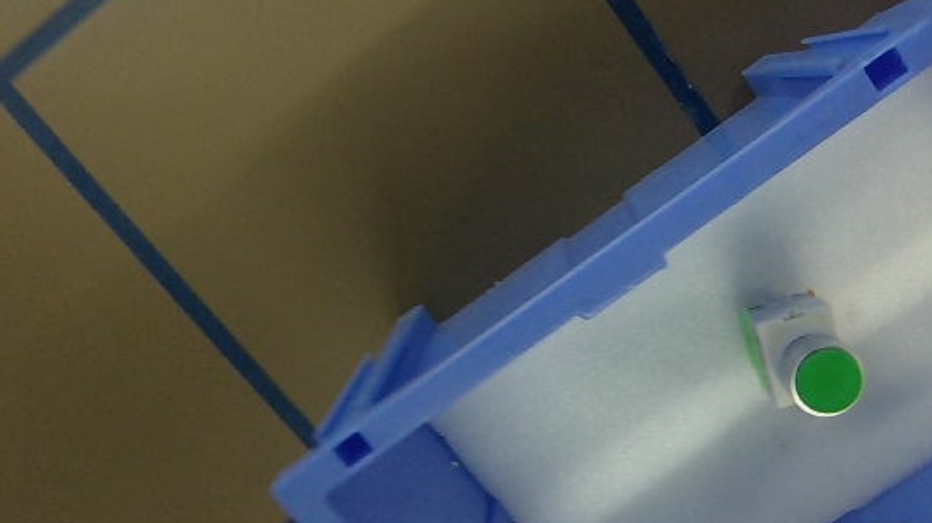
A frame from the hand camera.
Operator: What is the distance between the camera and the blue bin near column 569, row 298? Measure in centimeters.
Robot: The blue bin near column 569, row 298 appears at a camera distance of 24.0 centimeters.
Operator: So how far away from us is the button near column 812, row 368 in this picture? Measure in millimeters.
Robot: The distance between the lens and the button near column 812, row 368 is 318 millimeters.
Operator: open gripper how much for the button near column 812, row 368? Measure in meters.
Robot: The real-world width of the button near column 812, row 368 is close to 0.028 meters.
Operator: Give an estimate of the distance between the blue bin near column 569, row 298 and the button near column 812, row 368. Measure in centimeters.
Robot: The distance of the blue bin near column 569, row 298 from the button near column 812, row 368 is about 12.8 centimeters.
